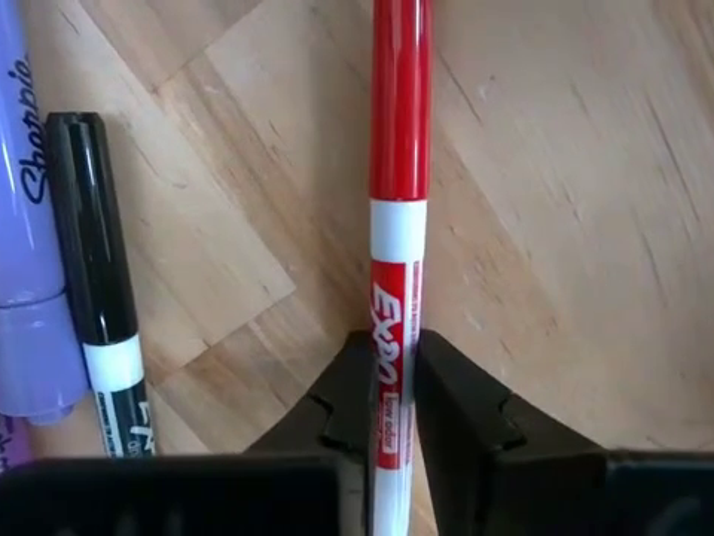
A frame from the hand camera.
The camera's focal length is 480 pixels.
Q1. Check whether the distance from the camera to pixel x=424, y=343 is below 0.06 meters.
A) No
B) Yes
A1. A

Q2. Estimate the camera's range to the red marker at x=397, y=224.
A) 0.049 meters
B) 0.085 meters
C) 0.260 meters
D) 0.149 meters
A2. B

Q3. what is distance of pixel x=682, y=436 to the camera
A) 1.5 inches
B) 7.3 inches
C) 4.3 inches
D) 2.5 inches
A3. C

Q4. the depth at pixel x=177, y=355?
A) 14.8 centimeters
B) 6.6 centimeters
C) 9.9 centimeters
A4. C

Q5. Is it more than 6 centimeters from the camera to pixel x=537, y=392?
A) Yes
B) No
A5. A

